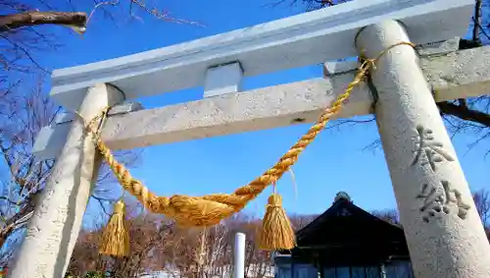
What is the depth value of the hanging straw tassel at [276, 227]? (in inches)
89.0 in

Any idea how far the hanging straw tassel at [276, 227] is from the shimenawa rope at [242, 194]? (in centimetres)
29.6 cm

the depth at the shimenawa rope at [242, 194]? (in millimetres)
2320 mm

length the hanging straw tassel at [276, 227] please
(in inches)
15.3 in

